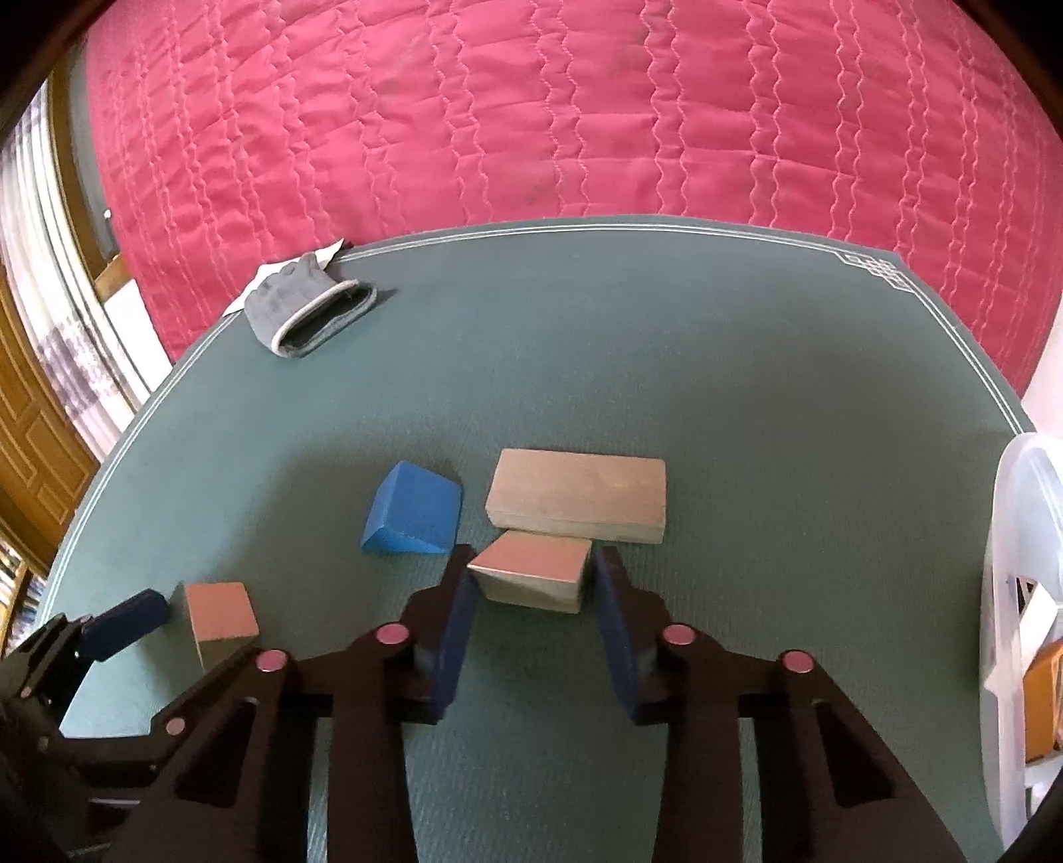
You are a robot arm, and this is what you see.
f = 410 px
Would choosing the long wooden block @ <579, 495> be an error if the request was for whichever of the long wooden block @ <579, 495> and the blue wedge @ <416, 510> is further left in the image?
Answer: yes
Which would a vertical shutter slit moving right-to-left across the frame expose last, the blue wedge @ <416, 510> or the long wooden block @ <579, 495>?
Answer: the blue wedge
